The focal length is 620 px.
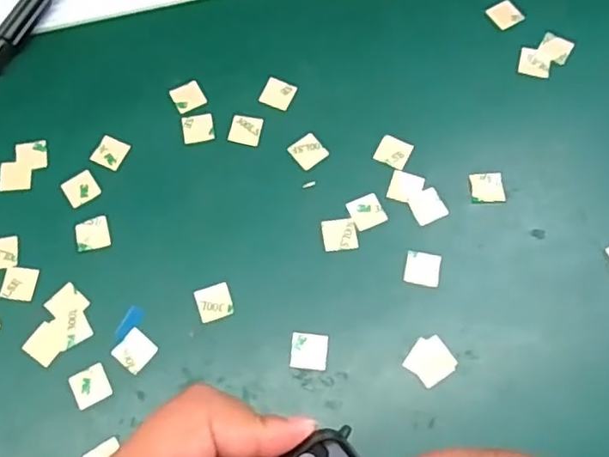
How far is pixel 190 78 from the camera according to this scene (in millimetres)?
326

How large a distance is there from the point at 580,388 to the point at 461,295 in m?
0.063

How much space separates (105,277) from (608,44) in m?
0.288

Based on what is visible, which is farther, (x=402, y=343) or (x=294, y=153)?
(x=294, y=153)

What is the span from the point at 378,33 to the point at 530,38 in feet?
0.264

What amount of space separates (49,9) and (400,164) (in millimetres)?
209

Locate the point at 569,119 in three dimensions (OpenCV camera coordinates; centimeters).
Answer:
(13.5, -5.5, 32.4)

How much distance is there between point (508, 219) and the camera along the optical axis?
30.0 centimetres

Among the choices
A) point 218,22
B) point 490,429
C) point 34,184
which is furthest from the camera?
point 218,22

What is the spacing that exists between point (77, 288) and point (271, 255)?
0.300ft

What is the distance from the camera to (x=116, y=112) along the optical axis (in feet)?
1.040

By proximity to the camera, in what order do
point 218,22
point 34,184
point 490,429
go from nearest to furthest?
point 490,429 → point 34,184 → point 218,22

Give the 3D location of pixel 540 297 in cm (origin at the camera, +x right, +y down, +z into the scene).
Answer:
(10.7, 3.1, 28.7)

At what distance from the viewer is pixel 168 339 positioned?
0.276 meters

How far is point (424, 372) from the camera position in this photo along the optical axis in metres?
0.272

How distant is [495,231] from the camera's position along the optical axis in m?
0.298

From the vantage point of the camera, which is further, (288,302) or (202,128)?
(202,128)

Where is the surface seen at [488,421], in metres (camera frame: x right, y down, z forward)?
(0.079, 0.083, 0.271)

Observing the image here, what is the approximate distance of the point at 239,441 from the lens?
0.665ft

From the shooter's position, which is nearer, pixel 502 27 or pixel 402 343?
pixel 402 343

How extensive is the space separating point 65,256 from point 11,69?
0.379 ft

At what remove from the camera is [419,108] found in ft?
1.062

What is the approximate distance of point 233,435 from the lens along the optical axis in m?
0.202
